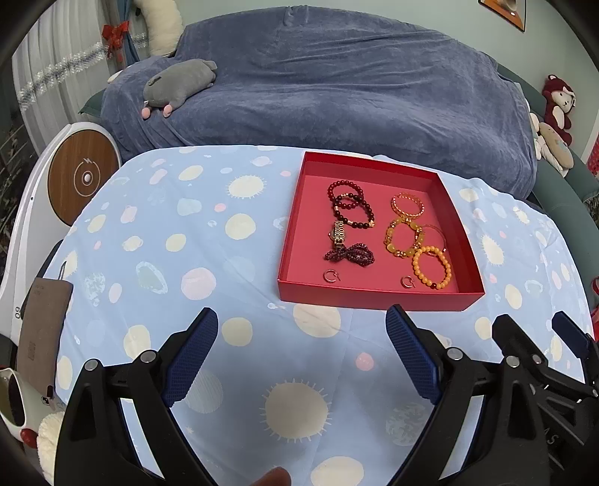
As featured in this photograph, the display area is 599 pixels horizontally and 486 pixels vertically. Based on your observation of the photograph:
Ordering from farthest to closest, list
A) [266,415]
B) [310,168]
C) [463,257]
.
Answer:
[310,168] > [463,257] > [266,415]

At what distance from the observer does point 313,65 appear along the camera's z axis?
35.66 inches

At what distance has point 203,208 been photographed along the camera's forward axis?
0.346 m

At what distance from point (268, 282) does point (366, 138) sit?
73.3 centimetres

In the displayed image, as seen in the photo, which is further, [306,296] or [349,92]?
[349,92]

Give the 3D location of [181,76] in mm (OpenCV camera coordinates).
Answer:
(-561, -785, 768)

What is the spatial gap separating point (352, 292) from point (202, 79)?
48.47 inches

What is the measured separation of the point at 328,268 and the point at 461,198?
0.337 m

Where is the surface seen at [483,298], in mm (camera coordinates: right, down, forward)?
(264, 81, 247)

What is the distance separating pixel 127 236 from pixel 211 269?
185mm

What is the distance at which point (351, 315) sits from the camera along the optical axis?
0.242m

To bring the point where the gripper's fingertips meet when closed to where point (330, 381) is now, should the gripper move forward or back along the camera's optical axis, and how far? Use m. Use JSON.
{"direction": "forward", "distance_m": 0.067}

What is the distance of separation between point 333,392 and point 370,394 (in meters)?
0.038

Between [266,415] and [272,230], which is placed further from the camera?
[272,230]

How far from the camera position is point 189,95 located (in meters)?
0.844

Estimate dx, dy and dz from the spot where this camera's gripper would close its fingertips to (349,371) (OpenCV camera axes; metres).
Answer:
(0.051, 0.095, 0.073)

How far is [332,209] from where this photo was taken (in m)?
0.344

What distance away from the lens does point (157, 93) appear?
2.391ft

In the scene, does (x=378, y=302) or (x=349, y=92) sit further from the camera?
(x=349, y=92)

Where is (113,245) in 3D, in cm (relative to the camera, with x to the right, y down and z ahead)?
(-31.3, 0.5, 29.5)

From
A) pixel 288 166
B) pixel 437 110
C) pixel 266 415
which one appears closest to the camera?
pixel 266 415

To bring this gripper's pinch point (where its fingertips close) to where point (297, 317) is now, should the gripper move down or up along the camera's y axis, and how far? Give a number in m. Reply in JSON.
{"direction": "down", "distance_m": 0.046}

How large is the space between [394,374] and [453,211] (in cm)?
24.8

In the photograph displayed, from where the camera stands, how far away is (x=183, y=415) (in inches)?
6.46

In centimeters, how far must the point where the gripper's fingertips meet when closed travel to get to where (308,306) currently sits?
12.4

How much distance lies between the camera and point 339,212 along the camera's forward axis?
1.089 feet

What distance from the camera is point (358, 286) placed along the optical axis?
0.874ft
